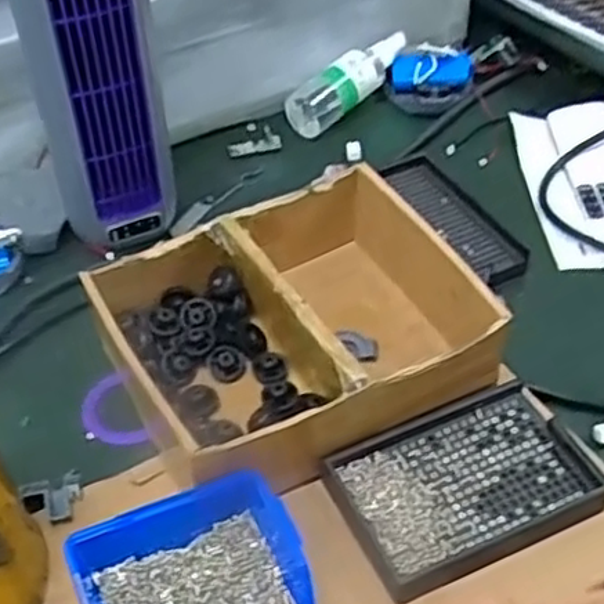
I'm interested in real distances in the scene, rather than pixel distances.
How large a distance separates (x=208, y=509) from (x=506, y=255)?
30.2cm

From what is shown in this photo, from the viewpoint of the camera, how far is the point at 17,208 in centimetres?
64.1

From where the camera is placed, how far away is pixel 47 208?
2.115 feet

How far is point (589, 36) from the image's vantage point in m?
0.75

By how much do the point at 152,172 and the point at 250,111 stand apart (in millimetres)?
166

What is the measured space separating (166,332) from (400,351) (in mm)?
152

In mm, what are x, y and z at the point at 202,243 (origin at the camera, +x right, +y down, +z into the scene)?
(-64, -36, 560)

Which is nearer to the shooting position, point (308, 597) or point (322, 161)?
point (308, 597)

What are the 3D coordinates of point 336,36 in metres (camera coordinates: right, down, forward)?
(0.028, -0.223, 0.767)

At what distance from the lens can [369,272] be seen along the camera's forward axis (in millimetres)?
611

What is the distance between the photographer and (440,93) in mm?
770

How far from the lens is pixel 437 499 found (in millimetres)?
475

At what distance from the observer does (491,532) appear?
18.20 inches

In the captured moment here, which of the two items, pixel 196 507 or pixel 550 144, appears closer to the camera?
pixel 196 507

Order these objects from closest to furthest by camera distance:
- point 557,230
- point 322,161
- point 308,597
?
point 308,597, point 557,230, point 322,161

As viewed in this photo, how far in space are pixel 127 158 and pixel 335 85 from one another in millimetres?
210

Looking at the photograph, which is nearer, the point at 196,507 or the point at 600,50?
the point at 196,507

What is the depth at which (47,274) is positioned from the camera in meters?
0.63

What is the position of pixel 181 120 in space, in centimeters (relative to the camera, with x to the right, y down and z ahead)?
(-10.1, -14.9, 73.7)

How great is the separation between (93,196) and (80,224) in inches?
1.12

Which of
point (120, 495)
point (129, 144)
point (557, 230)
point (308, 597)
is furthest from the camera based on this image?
point (557, 230)

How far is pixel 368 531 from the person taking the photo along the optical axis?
18.00 inches

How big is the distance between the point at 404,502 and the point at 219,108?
40.9 centimetres
